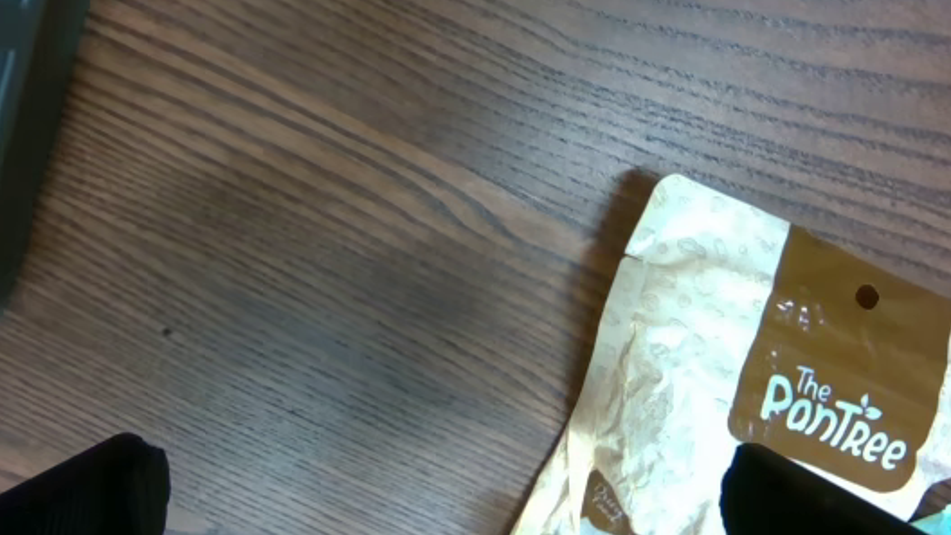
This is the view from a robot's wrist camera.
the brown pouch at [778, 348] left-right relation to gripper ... right
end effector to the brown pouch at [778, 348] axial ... 0.074 meters
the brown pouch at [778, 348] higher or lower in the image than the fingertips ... higher
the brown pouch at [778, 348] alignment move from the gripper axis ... right 0.102 meters and down 0.027 meters
